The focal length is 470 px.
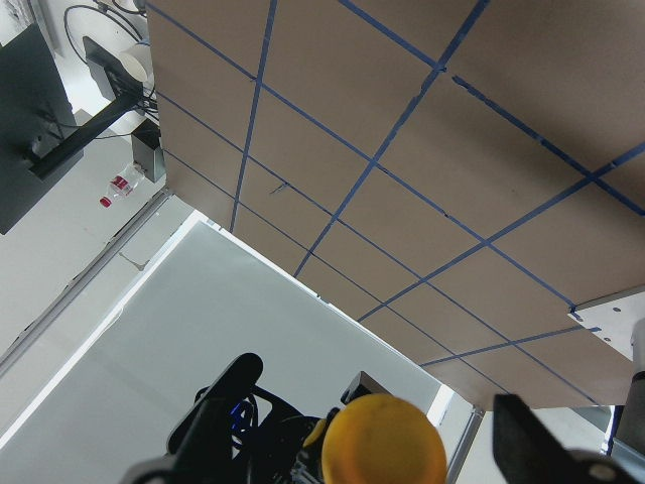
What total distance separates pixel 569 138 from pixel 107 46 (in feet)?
3.424

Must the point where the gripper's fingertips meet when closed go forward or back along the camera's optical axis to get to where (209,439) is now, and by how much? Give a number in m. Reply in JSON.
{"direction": "back", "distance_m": 0.041}

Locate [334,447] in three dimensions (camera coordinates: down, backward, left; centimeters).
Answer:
(6.6, -15.2, -0.3)

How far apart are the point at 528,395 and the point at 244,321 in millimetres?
1521

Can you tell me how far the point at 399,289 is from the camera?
1.132 metres

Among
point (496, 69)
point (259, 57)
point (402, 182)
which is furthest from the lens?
point (402, 182)

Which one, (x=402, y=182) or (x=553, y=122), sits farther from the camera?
(x=402, y=182)

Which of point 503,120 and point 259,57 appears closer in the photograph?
point 503,120

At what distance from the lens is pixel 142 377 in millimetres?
2265

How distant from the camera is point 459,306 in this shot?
1.036 m

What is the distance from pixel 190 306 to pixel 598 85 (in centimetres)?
219.2

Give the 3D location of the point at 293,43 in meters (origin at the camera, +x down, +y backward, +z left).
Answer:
(-0.290, -0.686, 0.045)

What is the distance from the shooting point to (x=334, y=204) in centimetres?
98.2

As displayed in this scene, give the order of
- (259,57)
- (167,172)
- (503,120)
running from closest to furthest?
1. (503,120)
2. (259,57)
3. (167,172)

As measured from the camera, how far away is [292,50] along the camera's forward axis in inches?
27.49

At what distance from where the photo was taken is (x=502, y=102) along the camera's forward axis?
0.577m

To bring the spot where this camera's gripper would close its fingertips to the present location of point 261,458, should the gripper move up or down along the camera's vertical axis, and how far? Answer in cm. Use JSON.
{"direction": "down", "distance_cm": 8.2}

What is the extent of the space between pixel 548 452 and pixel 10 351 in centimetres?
140.4

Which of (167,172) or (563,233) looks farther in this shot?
(167,172)

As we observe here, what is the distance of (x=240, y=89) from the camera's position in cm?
84.3

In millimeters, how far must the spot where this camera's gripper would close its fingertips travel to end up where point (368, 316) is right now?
1228

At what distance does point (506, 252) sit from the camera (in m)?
0.804

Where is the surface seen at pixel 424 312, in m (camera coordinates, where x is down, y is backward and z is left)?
(0.172, -1.153, -0.246)

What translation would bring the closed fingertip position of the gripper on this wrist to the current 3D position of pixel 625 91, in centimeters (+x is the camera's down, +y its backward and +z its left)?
(-21.5, -32.7, -30.3)

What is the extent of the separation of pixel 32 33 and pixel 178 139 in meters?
0.350

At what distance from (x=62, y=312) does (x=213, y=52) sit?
855mm

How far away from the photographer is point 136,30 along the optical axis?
987mm
